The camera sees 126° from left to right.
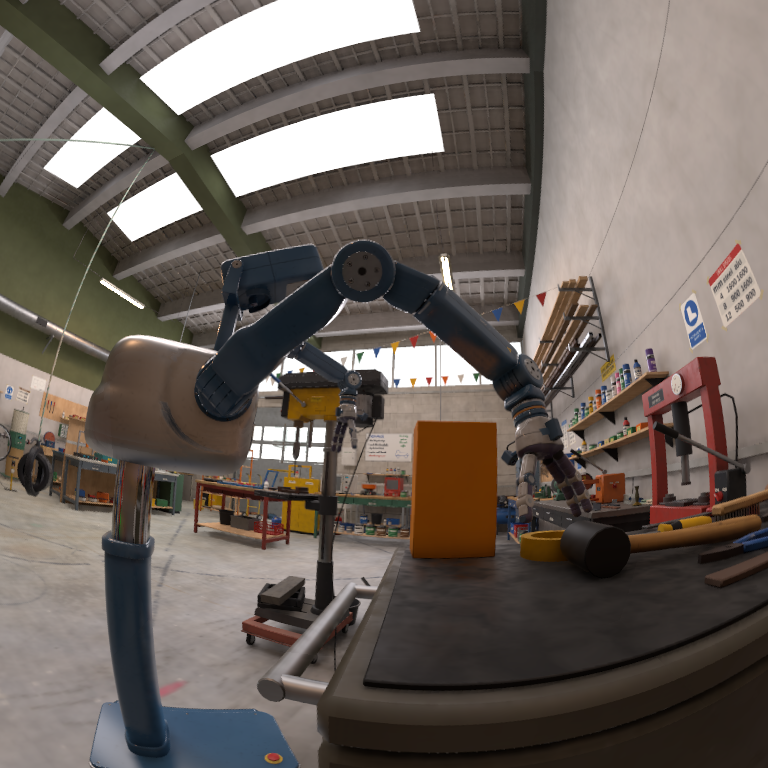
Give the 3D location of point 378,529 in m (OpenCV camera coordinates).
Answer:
(-0.099, 2.614, 5.906)

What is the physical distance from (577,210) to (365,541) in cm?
634.7

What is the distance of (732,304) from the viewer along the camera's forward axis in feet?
3.622

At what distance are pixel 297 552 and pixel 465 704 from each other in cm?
523.7

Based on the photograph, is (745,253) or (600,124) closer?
(745,253)

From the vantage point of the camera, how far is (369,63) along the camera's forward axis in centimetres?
361.8

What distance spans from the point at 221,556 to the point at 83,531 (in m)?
1.915

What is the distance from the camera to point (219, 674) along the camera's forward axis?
117.1 centimetres

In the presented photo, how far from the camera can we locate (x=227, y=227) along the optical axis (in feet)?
19.768

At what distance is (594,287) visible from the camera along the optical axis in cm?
320.5

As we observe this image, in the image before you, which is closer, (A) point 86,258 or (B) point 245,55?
(B) point 245,55

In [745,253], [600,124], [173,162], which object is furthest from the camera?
[173,162]

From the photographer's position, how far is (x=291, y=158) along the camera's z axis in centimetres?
522.6

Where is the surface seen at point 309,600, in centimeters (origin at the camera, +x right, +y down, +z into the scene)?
(-50.9, 147.9, 203.4)

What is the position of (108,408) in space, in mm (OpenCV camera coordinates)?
(-534, 47, 529)

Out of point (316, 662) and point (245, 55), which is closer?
point (316, 662)

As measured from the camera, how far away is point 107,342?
24.447 feet

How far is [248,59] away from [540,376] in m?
5.866

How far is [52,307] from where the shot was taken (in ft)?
18.487

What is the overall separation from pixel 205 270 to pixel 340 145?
516.1 cm

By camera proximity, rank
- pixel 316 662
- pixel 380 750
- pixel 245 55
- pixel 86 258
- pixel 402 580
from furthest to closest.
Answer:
1. pixel 86 258
2. pixel 245 55
3. pixel 316 662
4. pixel 402 580
5. pixel 380 750

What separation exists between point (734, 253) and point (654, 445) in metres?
1.122

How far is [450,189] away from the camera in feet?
17.225
